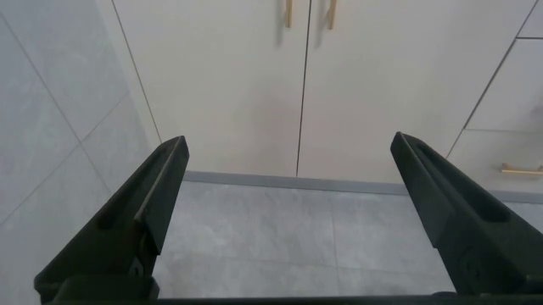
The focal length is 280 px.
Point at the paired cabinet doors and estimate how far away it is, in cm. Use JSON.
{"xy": [296, 85], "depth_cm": 66.2}
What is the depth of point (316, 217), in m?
0.920
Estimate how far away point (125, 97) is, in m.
0.685
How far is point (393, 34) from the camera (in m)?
0.561
